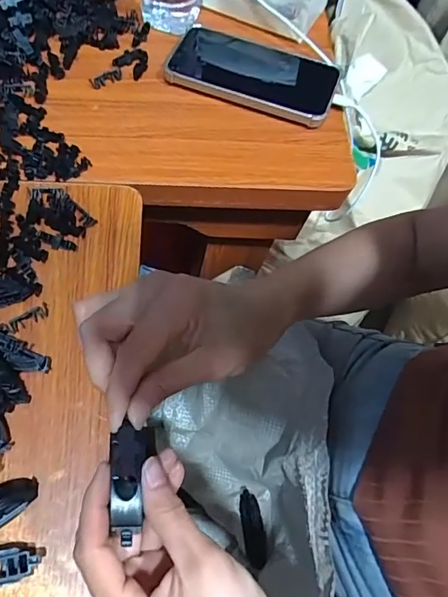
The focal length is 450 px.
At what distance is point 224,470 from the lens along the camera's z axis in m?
0.569

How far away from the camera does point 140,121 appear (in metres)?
0.440

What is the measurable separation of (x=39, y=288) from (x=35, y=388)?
0.265 feet

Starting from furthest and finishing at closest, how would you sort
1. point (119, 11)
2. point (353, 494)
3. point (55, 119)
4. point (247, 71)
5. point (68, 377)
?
point (247, 71), point (119, 11), point (55, 119), point (353, 494), point (68, 377)

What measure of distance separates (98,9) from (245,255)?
32.6 centimetres

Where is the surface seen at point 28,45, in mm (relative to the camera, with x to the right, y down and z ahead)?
(-201, -254, 431)

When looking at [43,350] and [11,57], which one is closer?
[43,350]

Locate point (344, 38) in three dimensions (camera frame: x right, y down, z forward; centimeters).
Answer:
(11.9, -27.6, 52.0)

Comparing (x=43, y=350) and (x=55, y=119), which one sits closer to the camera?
(x=43, y=350)

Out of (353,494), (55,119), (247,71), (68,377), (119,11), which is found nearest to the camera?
(68,377)

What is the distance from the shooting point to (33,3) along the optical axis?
1.516 ft

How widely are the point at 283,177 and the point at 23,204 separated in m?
0.239

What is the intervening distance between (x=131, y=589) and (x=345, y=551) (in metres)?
0.249

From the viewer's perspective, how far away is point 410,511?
327 mm

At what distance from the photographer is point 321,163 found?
45.2 cm

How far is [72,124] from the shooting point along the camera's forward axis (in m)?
0.424

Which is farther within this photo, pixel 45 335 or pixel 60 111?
pixel 60 111

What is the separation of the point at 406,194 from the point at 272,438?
1.317 feet

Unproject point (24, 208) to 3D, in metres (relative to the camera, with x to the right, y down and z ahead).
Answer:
(-0.177, -0.077, 0.367)

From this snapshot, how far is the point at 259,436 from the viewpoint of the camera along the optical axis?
496mm

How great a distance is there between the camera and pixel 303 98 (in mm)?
636

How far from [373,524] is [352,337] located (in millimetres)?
205

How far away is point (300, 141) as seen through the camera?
0.461 metres
